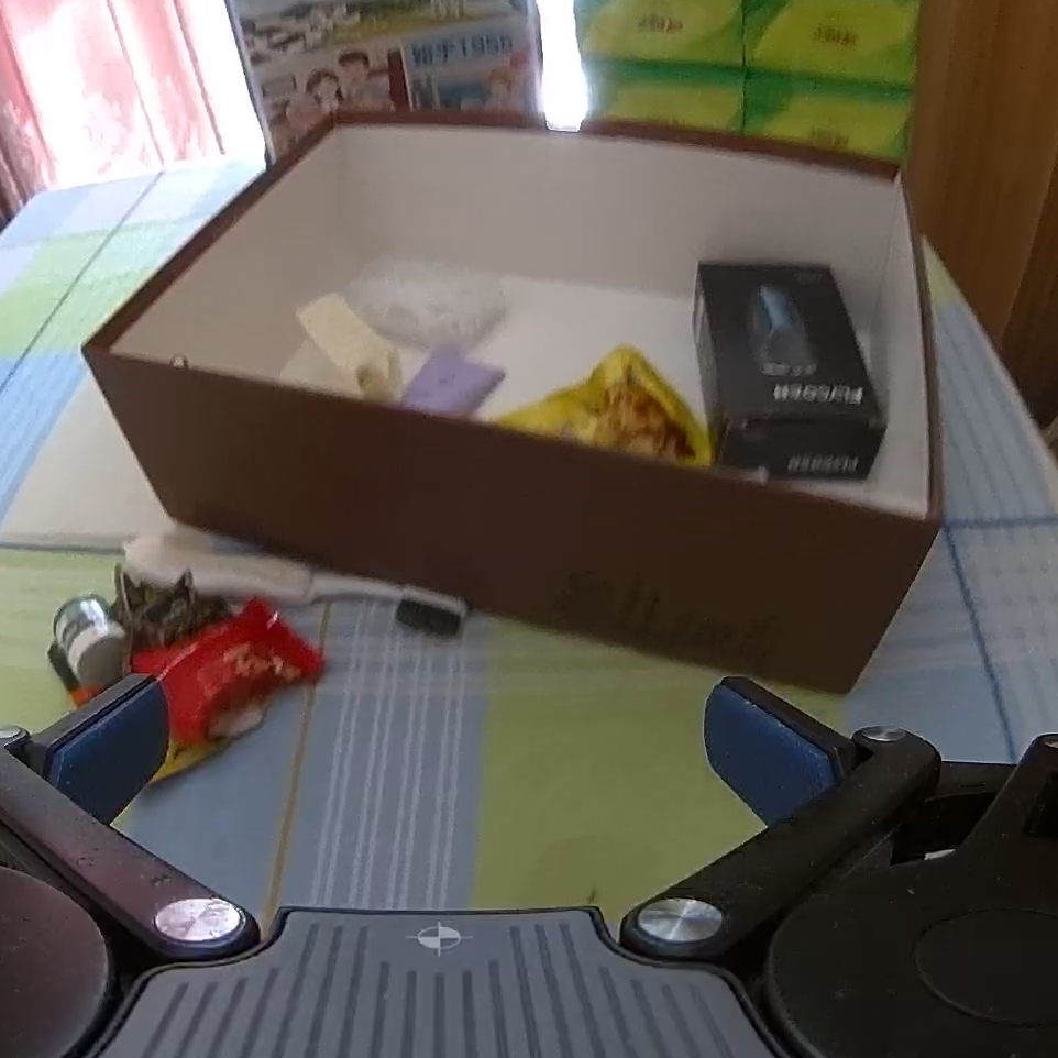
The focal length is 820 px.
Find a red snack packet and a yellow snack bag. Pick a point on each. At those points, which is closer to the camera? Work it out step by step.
Red snack packet: pixel (248, 656), depth ≈ 33.7 cm
Yellow snack bag: pixel (626, 407), depth ≈ 40.2 cm
Comparison: 33.7 < 40.2
Closer to the camera: red snack packet
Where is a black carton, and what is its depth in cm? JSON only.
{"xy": [791, 403], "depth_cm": 35.4}
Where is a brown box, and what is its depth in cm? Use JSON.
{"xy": [736, 571], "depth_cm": 27.1}
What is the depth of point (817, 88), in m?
0.518
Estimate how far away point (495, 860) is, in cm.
28.6
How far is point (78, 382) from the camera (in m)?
0.525
